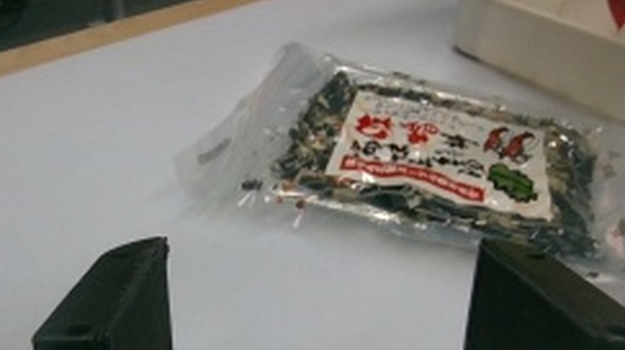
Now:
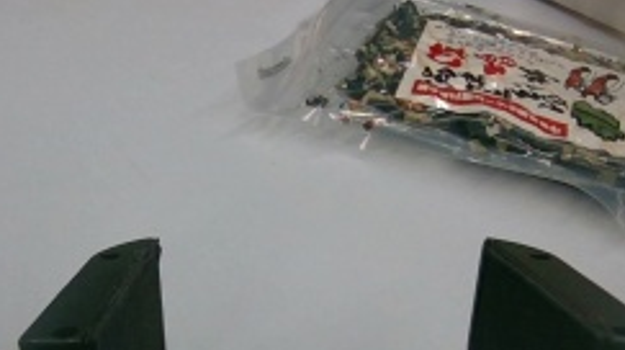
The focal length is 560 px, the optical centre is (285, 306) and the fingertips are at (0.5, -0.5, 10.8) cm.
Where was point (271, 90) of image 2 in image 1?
[210, 175]
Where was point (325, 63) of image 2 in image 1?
[260, 144]
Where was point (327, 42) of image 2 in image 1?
[262, 122]
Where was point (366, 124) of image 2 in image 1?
[298, 203]
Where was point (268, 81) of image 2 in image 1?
[208, 165]
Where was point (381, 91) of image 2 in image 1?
[313, 168]
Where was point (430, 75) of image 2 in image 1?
[358, 149]
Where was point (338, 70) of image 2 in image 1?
[271, 151]
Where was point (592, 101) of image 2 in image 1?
[509, 162]
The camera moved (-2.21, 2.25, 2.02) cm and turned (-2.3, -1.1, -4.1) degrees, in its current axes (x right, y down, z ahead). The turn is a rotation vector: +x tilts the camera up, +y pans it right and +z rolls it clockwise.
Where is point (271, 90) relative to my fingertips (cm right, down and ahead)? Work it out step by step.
Same point in image 1: (210, 175)
Lens distortion: small
Corrected for the turn = (210, 175) rotated by (2.3, 1.1, 4.1) degrees = (231, 147)
Shift in y = 147 - 90 = 57 px
Pixels from centre = 147 - 306 = -159 px
Depth = (focal length × move down - pixels from centre × move ahead) / shift = (560 × 2.25 - (-159) × 2.02) / 57 = (1260 - (-321.18)) / 57 = 1581.18 / 57 = 27.7 cm
Right of the camera = (x - centre x) × depth / focal length = (271 - 285) × 27.7 / 560 = -0.7 cm
Down from the camera = (y - centre y) × depth / focal length = (90 - 306) × 27.7 / 560 = -10.7 cm
Offset = (right, down, depth) - fingertips = (-0.7, -10.7, 27.7) - (0.5, -0.5, 10.8) = (-1.2, -10.2, 16.9) cm
If I closed now, would that point be between the fingertips? no
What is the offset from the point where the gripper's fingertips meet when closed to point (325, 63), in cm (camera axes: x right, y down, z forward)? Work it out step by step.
Same point in image 1: (260, 144)
Lens distortion: small
Corrected for the turn = (260, 144) rotated by (2.3, 1.1, 4.1) degrees = (283, 118)
Shift in y = 118 - 63 = 55 px
Pixels from centre = 118 - 306 = -188 px
Depth = (focal length × move down - pixels from centre × move ahead) / shift = (560 × 2.25 - (-188) × 2.02) / 55 = (1260 - (-379.76)) / 55 = 1639.76 / 55 = 29.8 cm
Right of the camera = (x - centre x) × depth / focal length = (325 - 285) × 29.8 / 560 = 2.1 cm
Down from the camera = (y - centre y) × depth / focal length = (63 - 306) × 29.8 / 560 = -12.9 cm
Offset = (right, down, depth) - fingertips = (2.1, -12.9, 29.8) - (0.5, -0.5, 10.8) = (1.6, -12.4, 19.0) cm
If I closed now, would that point be between the fingertips? no
